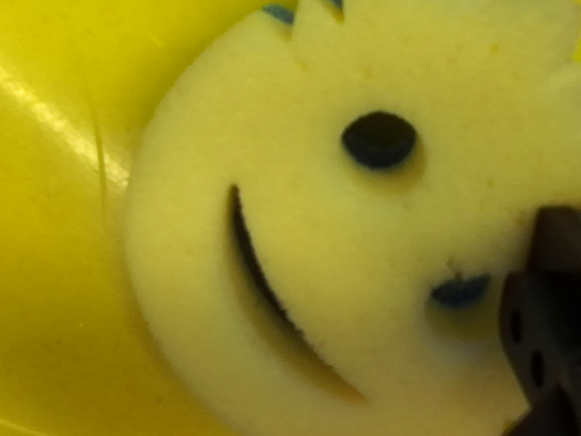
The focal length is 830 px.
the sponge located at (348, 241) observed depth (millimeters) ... 164
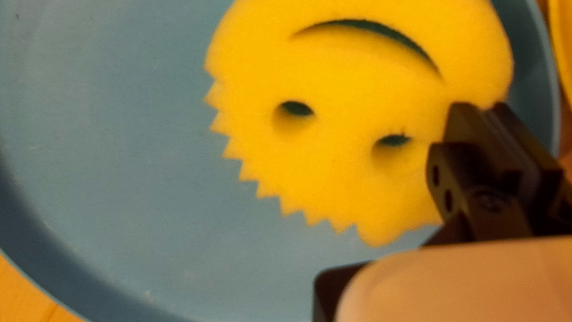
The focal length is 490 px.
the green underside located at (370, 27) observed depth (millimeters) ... 152
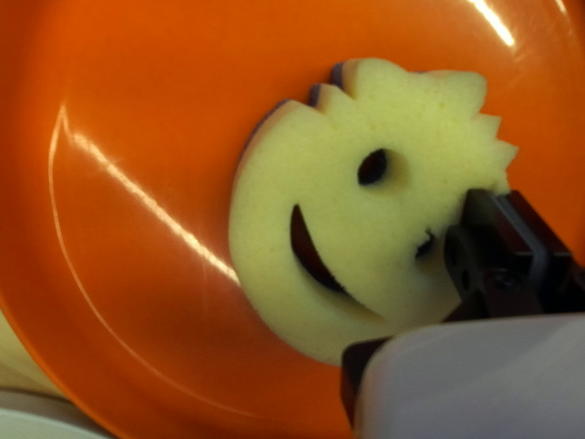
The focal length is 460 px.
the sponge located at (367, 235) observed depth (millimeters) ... 158
